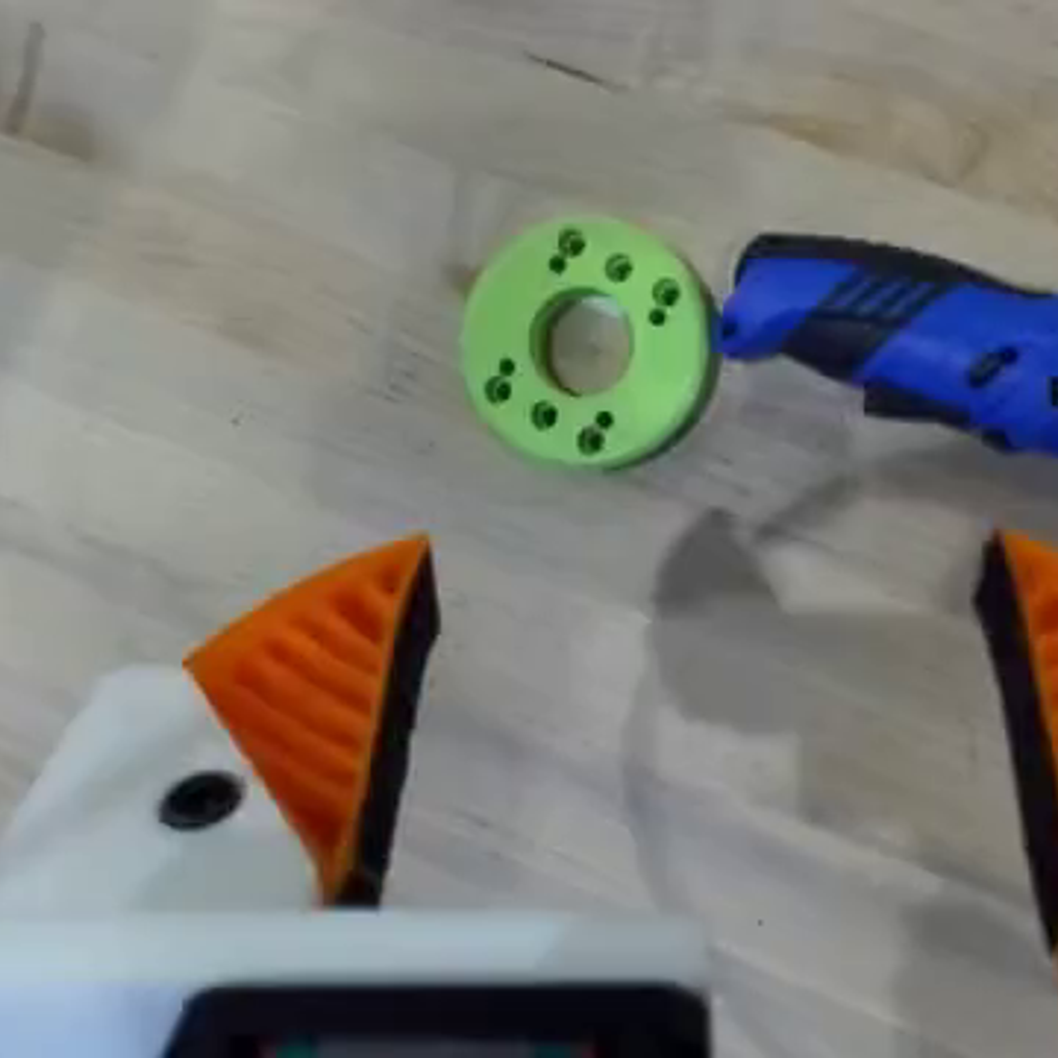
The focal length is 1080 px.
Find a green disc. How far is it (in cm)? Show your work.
Location: (580, 260)
Edge pixels: (587, 218), (587, 465)
Span in pixels = 465 - 218 = 247 px
Physical span ≈ 8.6 cm
Depth = focal length · physical span / span in pixels = 1080 · 8.6 / 247 = 37.6 cm
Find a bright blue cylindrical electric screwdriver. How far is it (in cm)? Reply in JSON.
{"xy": [974, 354], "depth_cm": 31.9}
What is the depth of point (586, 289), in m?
0.375
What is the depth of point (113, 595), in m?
0.429
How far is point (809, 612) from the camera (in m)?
0.384
